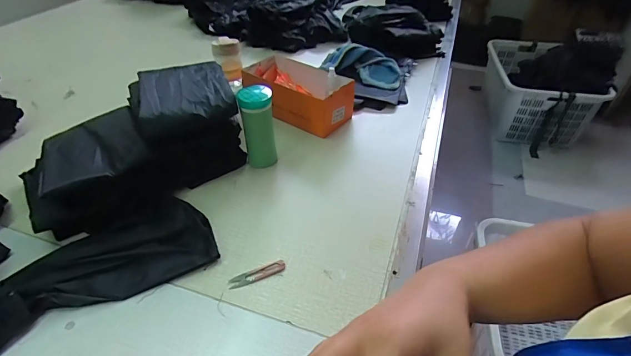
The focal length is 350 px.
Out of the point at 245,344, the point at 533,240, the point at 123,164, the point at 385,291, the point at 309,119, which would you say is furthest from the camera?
the point at 309,119

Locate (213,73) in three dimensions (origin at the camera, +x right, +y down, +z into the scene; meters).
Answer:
(-0.244, -0.249, 0.847)

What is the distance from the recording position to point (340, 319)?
1.884ft

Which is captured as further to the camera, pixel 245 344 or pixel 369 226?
pixel 369 226

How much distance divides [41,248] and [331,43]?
1257mm

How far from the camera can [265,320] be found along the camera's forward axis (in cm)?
57.5

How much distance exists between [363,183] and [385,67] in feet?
1.820

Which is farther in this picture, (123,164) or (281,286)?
(123,164)

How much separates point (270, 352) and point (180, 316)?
0.164 metres

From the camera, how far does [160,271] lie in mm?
640

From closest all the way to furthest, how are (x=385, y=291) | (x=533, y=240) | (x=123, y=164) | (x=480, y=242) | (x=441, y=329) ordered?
(x=441, y=329) < (x=533, y=240) < (x=385, y=291) < (x=123, y=164) < (x=480, y=242)

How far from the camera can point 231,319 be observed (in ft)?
1.892

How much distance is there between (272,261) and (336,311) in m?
0.152

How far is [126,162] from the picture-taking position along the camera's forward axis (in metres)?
0.691

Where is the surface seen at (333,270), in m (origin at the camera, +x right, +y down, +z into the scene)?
(0.033, 0.169, 0.647)

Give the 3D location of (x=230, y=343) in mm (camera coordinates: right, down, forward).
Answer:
(-131, 256, 548)

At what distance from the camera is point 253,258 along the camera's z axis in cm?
67.5

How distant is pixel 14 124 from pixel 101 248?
24.10 inches

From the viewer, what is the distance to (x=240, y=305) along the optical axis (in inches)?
23.44

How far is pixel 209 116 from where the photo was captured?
754 mm

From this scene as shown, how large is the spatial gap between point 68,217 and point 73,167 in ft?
0.312

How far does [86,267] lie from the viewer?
63.5cm

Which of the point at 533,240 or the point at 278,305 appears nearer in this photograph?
the point at 533,240
